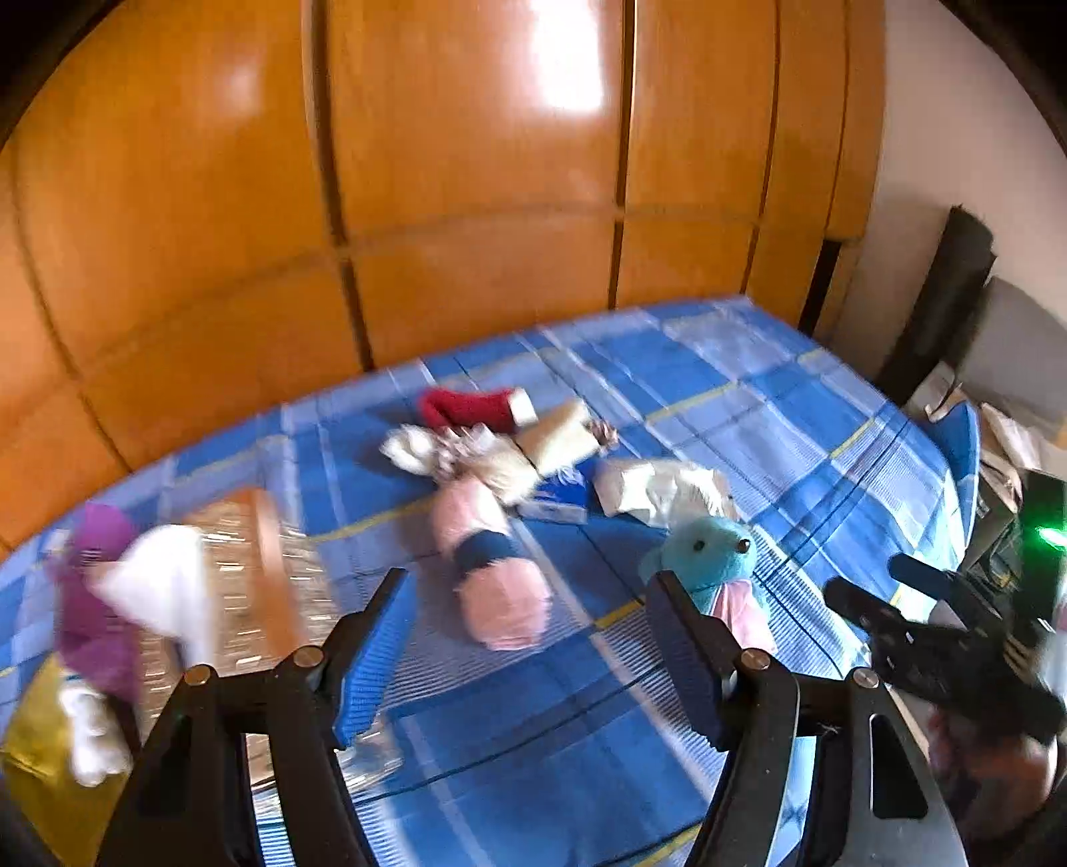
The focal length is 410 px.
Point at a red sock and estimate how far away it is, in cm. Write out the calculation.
Position in the image: (467, 406)
Edge pixels: (417, 409), (535, 411)
Span in pixels = sqrt((535 - 417)^2 + (411 - 409)^2) = 118 px
Real span ≈ 11.2 cm
Distance from the camera = focal length * real span / span in pixels = 410 * 11.2 / 118 = 38.9 cm
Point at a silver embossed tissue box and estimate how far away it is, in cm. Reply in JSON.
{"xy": [267, 587], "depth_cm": 15.9}
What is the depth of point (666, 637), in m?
0.10
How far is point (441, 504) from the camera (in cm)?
28.7
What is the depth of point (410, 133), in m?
0.31
